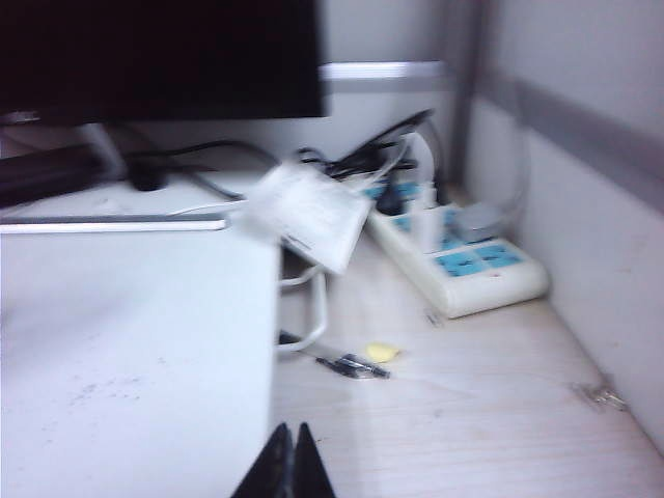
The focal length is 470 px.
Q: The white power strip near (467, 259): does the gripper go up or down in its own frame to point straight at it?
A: down
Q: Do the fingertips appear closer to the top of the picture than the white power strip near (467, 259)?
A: nope
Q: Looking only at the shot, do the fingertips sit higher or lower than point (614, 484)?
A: higher
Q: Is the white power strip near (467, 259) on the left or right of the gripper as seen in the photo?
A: right
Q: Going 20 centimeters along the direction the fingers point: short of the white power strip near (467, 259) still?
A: yep
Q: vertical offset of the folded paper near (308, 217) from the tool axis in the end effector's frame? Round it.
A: down by 13 centimeters
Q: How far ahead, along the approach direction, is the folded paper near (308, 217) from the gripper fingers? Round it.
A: 33 centimeters
